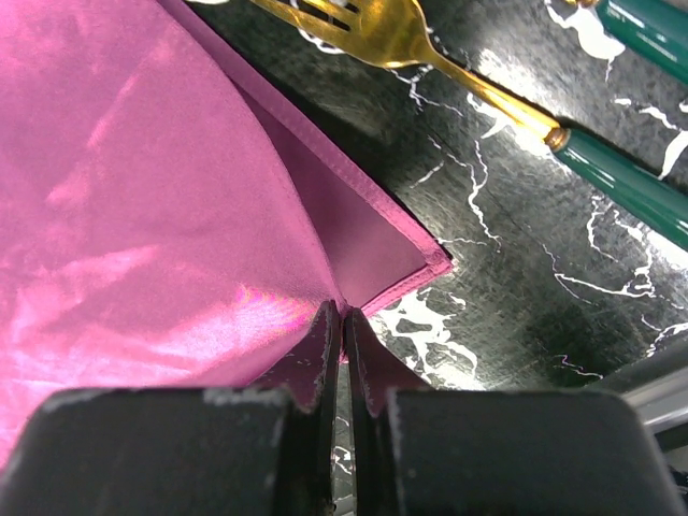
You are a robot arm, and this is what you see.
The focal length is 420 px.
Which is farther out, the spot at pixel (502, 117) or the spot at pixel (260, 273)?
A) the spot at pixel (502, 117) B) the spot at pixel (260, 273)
B)
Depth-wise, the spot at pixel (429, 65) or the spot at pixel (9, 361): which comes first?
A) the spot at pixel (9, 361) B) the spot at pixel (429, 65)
B)
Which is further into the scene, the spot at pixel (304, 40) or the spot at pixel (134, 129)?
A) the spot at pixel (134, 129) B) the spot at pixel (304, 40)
A)
